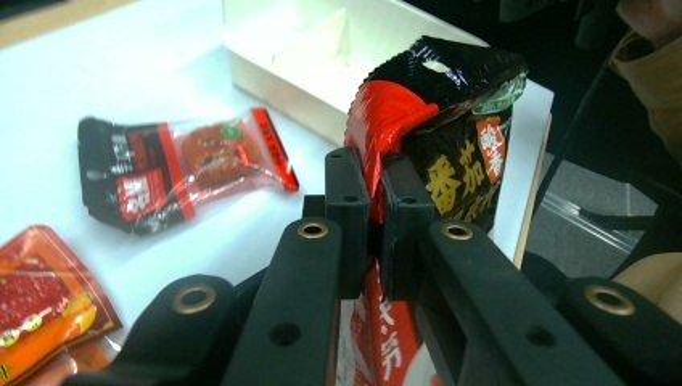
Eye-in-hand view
The depth at the spot at column 383, row 153 is 10.3 cm.
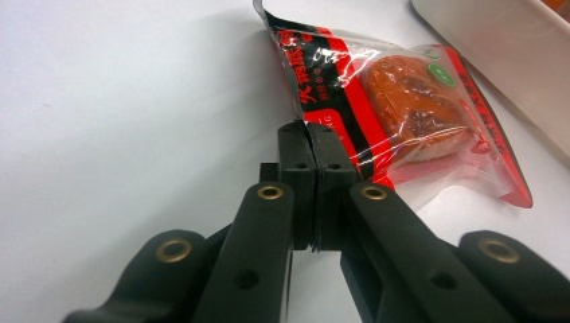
The depth at the spot at column 477, row 186 is 14.6 cm.
